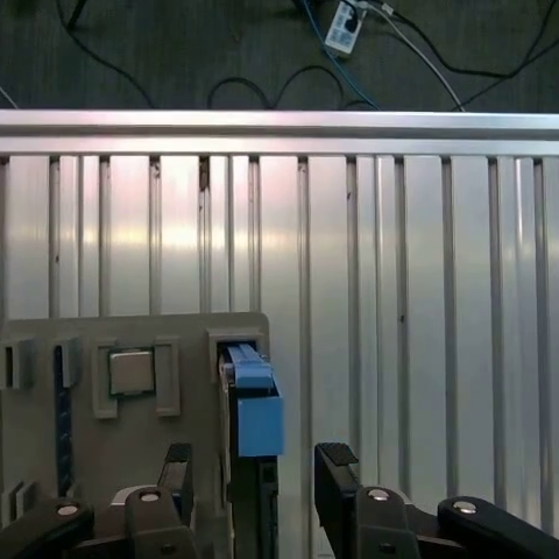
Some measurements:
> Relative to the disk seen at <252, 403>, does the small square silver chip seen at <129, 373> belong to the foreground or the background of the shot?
the background
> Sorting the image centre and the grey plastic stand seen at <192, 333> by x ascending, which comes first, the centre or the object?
the object
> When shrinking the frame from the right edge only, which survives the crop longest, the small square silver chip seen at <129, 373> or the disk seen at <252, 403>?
the small square silver chip
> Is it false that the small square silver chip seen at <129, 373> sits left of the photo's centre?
no
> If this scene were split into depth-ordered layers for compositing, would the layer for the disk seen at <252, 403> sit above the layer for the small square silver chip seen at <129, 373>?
yes
